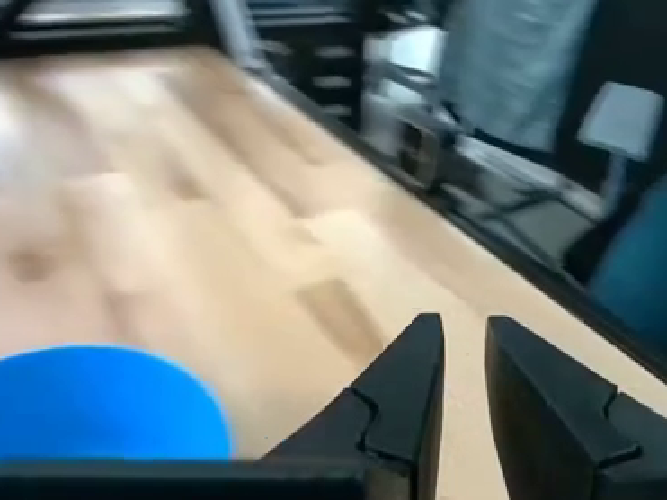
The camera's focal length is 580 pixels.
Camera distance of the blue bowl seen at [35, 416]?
It's 23.7 cm away.
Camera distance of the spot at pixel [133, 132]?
It's 48.1 cm away.
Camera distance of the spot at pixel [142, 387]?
It's 23.4 cm away.
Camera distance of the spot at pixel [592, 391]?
It's 7.0 cm away.
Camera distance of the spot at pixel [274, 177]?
It's 42.5 cm away.
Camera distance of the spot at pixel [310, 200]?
It's 40.0 cm away.
